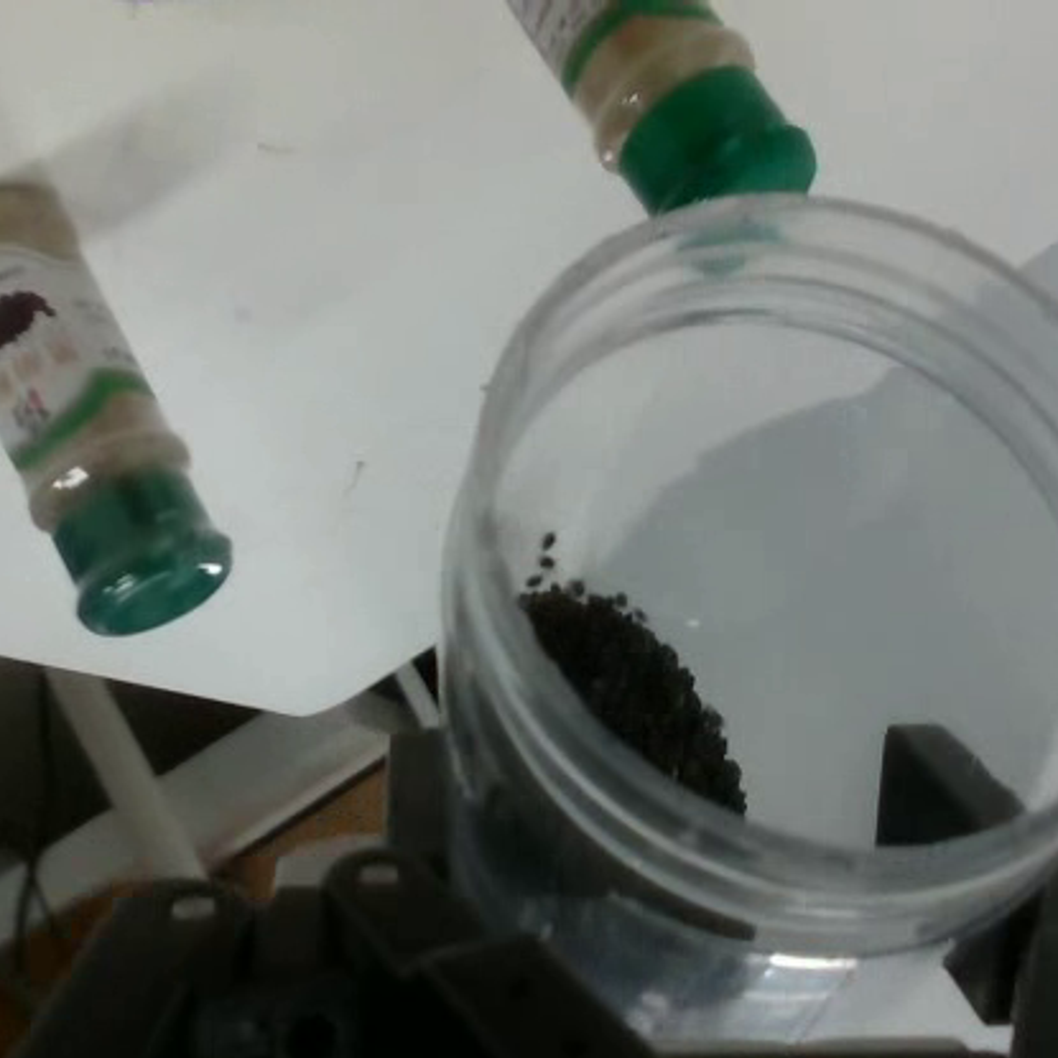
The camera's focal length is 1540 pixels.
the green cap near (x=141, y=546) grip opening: 3 cm.
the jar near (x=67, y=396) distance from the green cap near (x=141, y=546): 4 cm.
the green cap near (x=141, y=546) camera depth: 33 cm.
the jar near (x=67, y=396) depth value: 34 cm.
